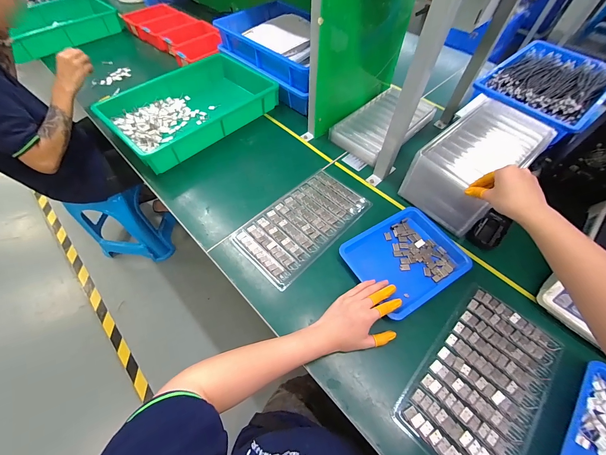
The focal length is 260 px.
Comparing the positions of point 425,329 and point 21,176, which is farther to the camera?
point 21,176

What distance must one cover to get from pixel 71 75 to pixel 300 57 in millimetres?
662

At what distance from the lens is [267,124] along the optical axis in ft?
2.585

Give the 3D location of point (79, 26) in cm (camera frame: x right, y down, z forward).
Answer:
(-86.3, -77.6, 100.1)

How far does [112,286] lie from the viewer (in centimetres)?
128.1

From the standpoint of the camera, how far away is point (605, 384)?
0.403m

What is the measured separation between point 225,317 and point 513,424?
107.6 cm

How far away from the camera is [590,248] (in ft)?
0.991

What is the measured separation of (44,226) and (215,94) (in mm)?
1311

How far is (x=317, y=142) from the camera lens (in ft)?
2.423

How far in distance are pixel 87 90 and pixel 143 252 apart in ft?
2.378

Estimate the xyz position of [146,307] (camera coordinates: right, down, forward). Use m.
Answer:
(-0.750, 0.383, 1.245)

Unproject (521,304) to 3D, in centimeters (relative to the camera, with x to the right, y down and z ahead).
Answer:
(42.3, 14.9, 50.2)

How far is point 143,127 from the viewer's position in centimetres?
71.9

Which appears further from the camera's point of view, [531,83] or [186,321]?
[186,321]

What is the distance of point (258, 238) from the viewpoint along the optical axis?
1.827ft

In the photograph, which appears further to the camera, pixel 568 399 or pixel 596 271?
pixel 568 399

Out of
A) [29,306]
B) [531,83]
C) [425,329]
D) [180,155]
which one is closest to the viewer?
[425,329]

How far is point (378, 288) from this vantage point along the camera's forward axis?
1.523 feet

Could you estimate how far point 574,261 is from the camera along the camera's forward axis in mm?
300

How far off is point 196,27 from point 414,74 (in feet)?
3.137

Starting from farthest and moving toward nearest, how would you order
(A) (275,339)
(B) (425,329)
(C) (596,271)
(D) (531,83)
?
(D) (531,83), (B) (425,329), (A) (275,339), (C) (596,271)

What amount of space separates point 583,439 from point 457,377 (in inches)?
6.81
